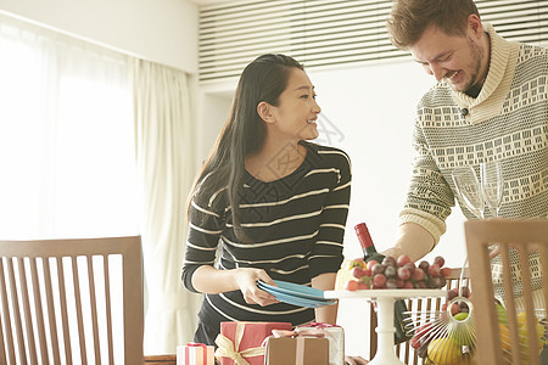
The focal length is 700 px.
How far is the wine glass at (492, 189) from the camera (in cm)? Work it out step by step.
Edge pixels: (490, 162), (494, 217)
True size: about 10.5 cm
Size in the image = sqrt((494 - 490)^2 + (217 - 162)^2) = 55 px
Distance = focal length * true size / size in the image = 700 * 10.5 / 55 = 133.6 cm
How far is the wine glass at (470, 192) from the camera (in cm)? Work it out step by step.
Edge pixels: (463, 167), (478, 218)
True size: about 10.1 cm
Size in the image = sqrt((478 - 463)^2 + (218 - 167)^2) = 53 px
Distance = focal length * true size / size in the image = 700 * 10.1 / 53 = 133.4 cm
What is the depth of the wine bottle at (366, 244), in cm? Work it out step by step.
Edge pixels: (358, 223), (370, 260)
True size: about 7.5 cm
Size in the image = sqrt((370 - 358)^2 + (260 - 223)^2) = 39 px
Distance = focal length * true size / size in the image = 700 * 7.5 / 39 = 134.6 cm
